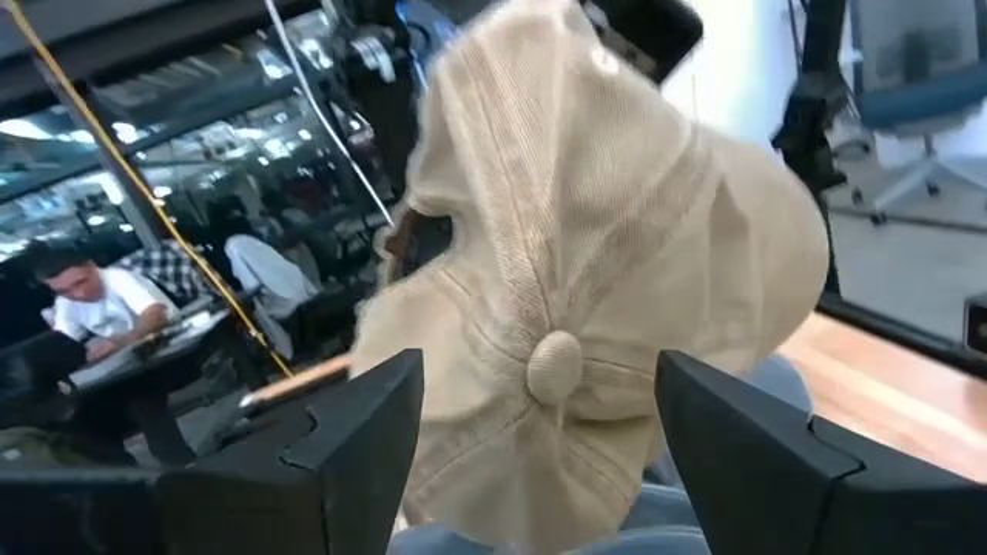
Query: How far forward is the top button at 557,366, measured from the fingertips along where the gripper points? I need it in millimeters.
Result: 11mm
